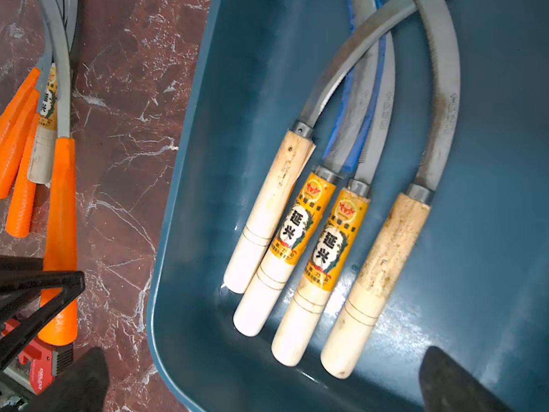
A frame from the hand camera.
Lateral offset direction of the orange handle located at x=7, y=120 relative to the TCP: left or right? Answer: left
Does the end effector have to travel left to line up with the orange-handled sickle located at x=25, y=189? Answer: yep
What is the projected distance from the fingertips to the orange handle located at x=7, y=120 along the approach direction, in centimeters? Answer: roughly 30.9 centimeters
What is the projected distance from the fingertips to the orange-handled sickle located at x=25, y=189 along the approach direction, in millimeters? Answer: roughly 268 millimeters
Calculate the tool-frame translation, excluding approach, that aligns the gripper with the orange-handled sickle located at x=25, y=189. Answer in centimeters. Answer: 28.4 centimeters left, 8.5 centimeters down
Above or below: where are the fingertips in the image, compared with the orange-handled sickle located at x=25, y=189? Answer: below
